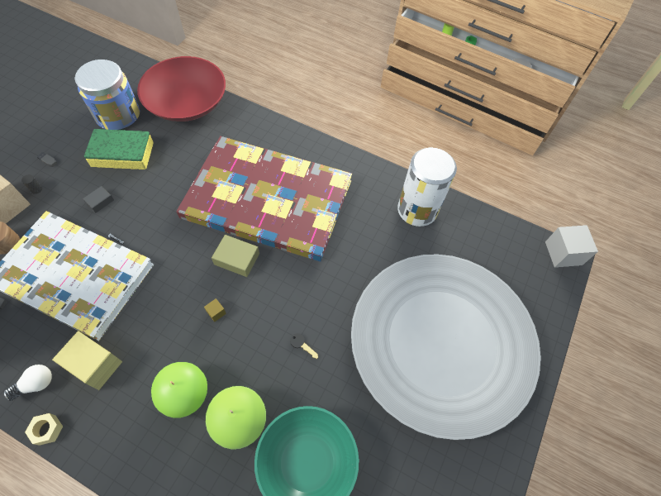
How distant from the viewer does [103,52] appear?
0.922 meters

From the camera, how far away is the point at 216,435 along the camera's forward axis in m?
0.547

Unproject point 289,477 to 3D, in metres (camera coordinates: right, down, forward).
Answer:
(-0.050, 0.281, 0.574)

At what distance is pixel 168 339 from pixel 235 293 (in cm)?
11.2

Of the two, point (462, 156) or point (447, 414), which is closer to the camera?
point (447, 414)

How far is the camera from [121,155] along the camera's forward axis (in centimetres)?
76.8

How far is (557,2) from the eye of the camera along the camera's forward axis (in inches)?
57.80

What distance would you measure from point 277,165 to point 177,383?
0.382m

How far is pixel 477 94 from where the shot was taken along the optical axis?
1.790m

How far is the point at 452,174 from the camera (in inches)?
25.89

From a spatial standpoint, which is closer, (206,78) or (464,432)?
(464,432)

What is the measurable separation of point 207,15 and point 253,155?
1.747 meters

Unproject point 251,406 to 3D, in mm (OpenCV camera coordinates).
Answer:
(-94, 188, 557)

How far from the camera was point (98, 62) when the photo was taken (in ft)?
2.544

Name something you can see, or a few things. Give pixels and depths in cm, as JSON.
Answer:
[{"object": "cube", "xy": [215, 310], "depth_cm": 65.6}, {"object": "bulb", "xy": [30, 382], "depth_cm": 59.0}, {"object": "nut", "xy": [38, 424], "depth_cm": 58.7}, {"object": "plate", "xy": [445, 346], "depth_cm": 66.0}]

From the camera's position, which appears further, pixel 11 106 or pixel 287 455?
pixel 11 106

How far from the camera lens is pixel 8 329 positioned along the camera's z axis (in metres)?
0.653

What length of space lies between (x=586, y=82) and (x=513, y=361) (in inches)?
74.79
